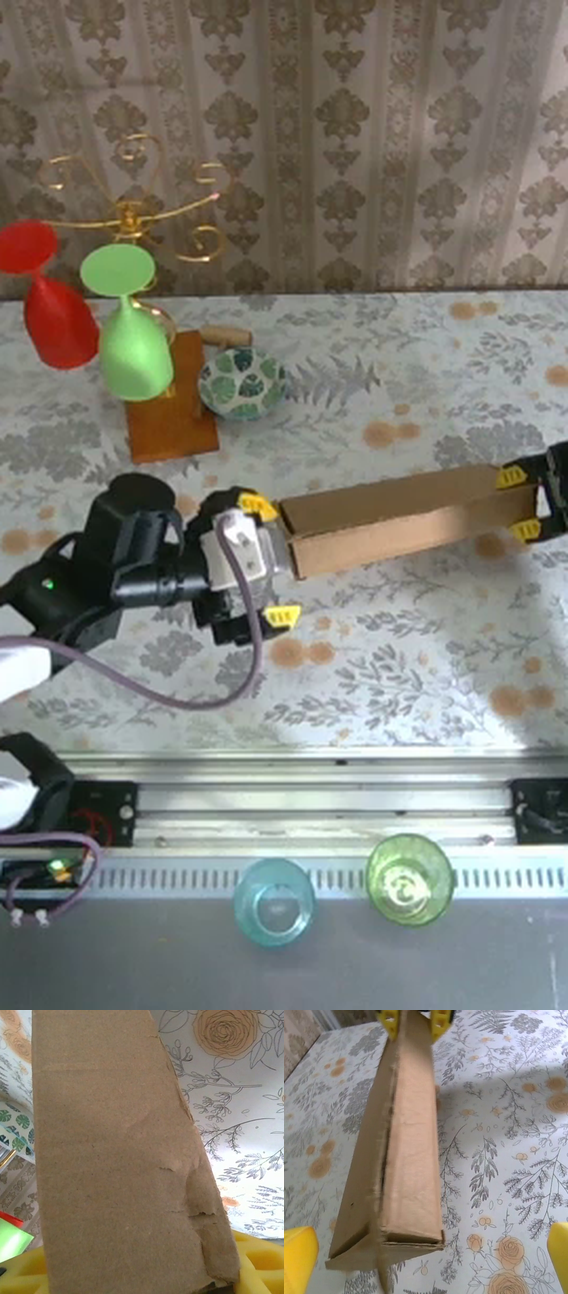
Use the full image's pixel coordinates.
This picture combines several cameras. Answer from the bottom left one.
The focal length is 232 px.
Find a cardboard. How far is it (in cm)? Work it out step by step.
Pixel: (115, 1158)
Edge pixels: (35, 1156), (203, 1146)
Span in pixels = sqrt((203 - 35)^2 + (1156 - 1146)^2) = 168 px
True span ≈ 4.8 cm
Distance = focal length * true span / span in pixels = 232 * 4.8 / 168 = 6.6 cm
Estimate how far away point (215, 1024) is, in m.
0.138
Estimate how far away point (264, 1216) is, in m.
0.326
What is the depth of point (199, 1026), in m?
0.144
